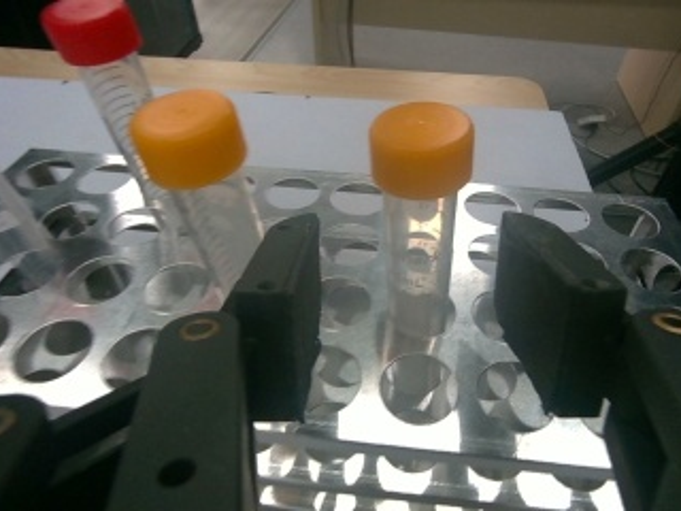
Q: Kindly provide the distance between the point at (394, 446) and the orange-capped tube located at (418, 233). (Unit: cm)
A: Roughly 4.9 cm in a straight line.
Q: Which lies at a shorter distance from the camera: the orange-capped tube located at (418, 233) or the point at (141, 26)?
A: Closer: the orange-capped tube located at (418, 233)
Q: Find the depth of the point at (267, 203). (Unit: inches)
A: I'd estimate 6.3 in.
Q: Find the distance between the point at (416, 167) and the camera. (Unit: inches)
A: Approximately 2.9 in.
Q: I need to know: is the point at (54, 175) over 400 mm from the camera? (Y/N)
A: N
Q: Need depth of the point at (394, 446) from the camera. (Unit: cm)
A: Around 10.1 cm.
